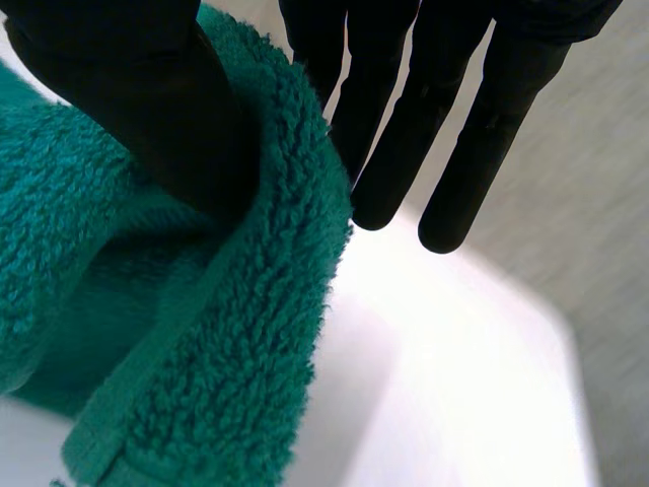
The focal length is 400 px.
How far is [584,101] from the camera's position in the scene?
0.483 m

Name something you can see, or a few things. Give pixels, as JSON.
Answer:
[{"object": "towel", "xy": [203, 335]}]

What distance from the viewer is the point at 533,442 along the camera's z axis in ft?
1.216

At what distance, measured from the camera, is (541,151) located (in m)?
0.520

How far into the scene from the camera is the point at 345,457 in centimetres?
27.0

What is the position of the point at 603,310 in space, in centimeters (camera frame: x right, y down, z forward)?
(39.5, 9.9, 55.2)

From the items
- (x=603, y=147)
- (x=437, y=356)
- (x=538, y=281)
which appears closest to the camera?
(x=437, y=356)

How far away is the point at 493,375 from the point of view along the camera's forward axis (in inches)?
16.76

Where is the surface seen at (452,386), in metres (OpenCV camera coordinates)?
(0.126, 0.139, 0.380)

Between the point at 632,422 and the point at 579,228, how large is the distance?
31.3 centimetres

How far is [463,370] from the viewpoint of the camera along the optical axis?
1.337 feet

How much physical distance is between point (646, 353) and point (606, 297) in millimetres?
96

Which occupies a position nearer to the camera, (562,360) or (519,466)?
(519,466)

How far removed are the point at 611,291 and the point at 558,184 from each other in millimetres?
168

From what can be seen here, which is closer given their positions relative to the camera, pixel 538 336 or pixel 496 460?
pixel 496 460

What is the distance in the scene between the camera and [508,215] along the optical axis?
1.846 feet

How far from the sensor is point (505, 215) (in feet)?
1.852

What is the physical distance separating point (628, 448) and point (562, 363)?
0.743 ft
